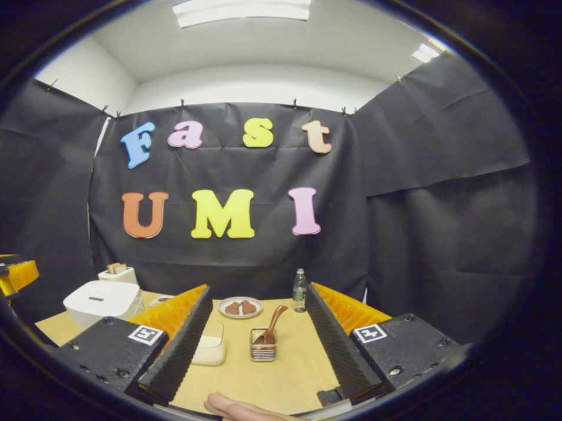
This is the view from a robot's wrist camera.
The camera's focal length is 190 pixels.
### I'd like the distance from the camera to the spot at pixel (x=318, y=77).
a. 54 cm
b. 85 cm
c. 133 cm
c

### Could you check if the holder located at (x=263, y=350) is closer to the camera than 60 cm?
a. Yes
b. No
a

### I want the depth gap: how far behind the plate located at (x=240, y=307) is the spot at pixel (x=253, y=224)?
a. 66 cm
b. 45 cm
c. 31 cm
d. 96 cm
c

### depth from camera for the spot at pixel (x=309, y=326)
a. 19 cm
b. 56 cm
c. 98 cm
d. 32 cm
b

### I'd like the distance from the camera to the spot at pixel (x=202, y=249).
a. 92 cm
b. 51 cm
a

